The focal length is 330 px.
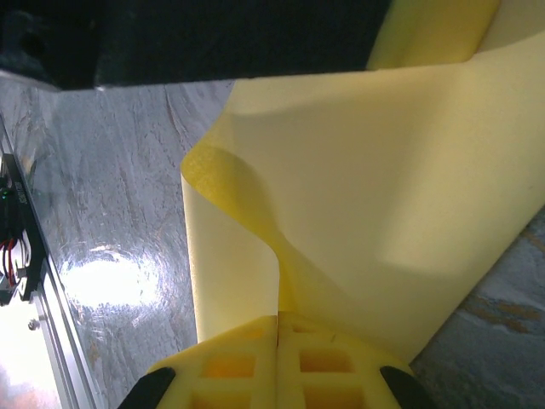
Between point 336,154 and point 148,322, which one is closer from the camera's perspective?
point 336,154

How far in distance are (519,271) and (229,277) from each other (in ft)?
0.28

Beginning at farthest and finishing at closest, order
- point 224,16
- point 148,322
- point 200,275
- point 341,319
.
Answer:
1. point 148,322
2. point 200,275
3. point 341,319
4. point 224,16

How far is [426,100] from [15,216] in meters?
0.41

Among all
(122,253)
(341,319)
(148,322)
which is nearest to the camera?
(341,319)

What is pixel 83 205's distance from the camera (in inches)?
9.16

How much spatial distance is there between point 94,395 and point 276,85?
9.03 inches

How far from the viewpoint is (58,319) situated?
27.7cm

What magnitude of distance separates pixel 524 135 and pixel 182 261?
4.92 inches

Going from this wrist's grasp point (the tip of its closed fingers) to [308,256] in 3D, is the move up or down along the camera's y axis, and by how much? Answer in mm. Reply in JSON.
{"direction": "up", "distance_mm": 20}

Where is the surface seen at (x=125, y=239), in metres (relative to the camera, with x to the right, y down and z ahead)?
(-0.082, 0.019, 0.184)

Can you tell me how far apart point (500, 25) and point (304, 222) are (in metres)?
0.06

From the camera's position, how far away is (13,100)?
42.5 cm

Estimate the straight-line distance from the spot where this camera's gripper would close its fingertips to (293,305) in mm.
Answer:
9

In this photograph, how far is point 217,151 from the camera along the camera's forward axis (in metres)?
0.12

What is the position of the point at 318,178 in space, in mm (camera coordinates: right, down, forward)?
(13, -7, 94)

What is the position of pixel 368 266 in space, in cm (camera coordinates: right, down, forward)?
(2.4, 1.5, 8.3)

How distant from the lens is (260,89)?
11.0 cm

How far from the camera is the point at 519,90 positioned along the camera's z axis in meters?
0.06

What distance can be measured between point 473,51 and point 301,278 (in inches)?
2.71

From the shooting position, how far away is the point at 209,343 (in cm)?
7.4

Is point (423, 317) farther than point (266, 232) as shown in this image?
No

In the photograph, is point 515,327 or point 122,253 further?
point 122,253

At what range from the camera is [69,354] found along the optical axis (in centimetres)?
25.4

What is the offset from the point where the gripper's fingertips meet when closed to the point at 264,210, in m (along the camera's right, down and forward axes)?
(-0.004, -0.033, 0.015)

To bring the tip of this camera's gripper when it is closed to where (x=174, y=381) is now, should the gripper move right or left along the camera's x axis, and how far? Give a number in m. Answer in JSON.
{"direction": "left", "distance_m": 0.019}

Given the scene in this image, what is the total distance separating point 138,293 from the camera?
0.566 feet
